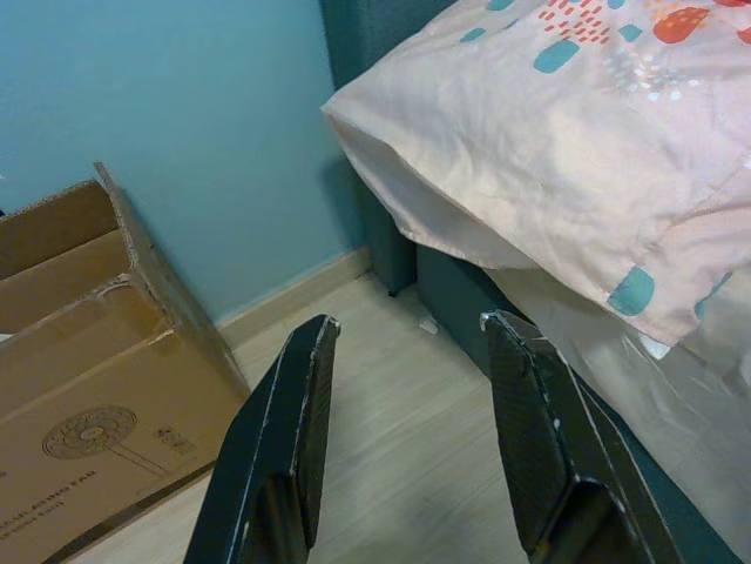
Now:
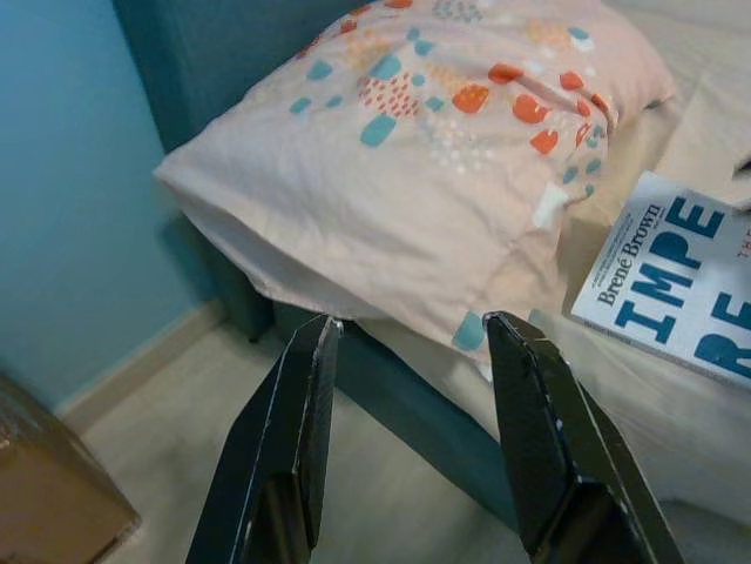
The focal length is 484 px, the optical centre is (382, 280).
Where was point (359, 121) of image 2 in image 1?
[535, 46]
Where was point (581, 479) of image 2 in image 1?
on the gripper
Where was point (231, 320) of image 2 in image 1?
[375, 270]
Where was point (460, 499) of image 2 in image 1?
hidden
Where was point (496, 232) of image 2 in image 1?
[687, 178]
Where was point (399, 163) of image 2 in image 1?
[575, 92]
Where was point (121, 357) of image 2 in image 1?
[273, 288]
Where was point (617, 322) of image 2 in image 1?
out of view
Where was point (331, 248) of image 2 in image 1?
[482, 182]
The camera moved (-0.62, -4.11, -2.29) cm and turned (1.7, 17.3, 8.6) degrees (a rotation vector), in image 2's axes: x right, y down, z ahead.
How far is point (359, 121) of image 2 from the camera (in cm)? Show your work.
Match in image 1: (535, 46)
Lens distortion: small
With the camera's turn undone = (535, 46) rotated by (-1.7, -17.3, -8.6) degrees = (350, 63)
Parallax in y = 63 − 121 = -58 px
Pixels from centre = 63 − 280 = -217 px
Depth = (focal length × move down − pixels from centre × move ahead) ÷ parallax = (484 × (-4.11) − (-217) × (-2.29)) ÷ (-58) = (-1989.24 − 496.93) ÷ (-58) = -2486.17 ÷ (-58) = 42.9 cm
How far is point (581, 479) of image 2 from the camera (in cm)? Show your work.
Match in image 1: it moves with the camera, so can't triangulate
Estimated depth ≈ 6.7 cm
